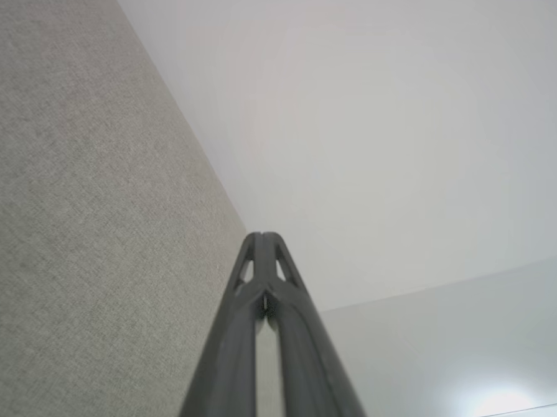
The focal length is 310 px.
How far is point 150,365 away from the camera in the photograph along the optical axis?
20.6 centimetres

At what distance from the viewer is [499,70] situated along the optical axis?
18.05 inches

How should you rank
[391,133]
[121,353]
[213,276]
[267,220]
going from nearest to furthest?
[121,353] < [213,276] < [391,133] < [267,220]

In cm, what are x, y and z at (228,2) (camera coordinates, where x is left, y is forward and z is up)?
(8.0, 46.1, 32.9)

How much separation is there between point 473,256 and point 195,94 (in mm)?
678

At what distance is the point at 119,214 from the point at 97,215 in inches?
0.75

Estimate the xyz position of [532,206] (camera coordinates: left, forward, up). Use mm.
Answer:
(-484, 593, 4)

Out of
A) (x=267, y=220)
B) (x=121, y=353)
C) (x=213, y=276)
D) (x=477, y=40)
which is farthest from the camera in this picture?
(x=267, y=220)

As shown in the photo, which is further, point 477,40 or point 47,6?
point 477,40

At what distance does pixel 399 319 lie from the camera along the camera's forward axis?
83.3 cm

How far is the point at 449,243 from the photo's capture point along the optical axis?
2.211 feet

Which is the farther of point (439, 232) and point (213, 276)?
point (439, 232)

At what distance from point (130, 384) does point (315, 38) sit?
1.659ft

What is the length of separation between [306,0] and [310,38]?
0.053 meters

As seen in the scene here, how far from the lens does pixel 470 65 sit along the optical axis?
0.459 m

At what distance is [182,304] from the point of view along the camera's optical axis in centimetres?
25.3

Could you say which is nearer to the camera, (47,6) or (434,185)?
(47,6)

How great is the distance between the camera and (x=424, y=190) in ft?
1.989

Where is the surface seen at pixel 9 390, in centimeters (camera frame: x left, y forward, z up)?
(12.2, 12.9, -8.3)

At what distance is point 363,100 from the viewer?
1.717 ft

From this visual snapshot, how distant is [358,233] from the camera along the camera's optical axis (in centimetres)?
70.3

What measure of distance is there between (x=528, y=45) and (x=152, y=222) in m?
0.558

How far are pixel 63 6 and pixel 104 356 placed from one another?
10.67 inches
